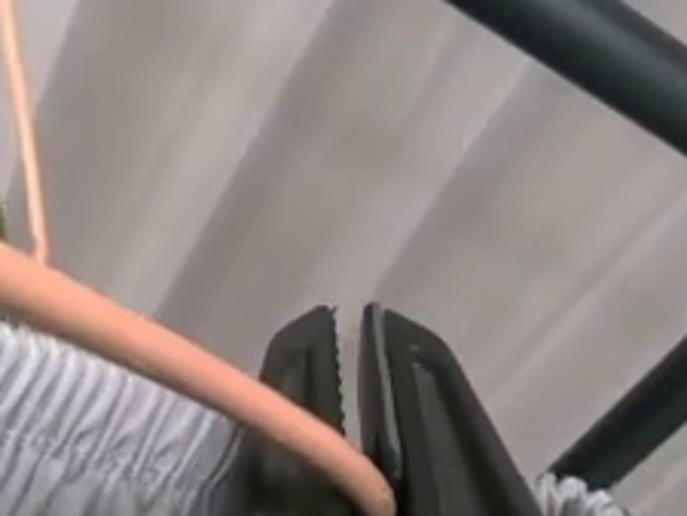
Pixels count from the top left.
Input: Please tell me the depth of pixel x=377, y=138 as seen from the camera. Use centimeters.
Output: 93.6 centimeters
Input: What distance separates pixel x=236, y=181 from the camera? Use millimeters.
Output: 974 millimeters
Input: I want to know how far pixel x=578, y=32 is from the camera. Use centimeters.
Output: 28.8 centimeters
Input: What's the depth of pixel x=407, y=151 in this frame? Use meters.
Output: 0.937 meters
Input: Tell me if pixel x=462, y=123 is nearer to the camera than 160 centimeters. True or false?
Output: true
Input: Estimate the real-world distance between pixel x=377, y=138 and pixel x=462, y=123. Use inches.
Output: 3.1 inches
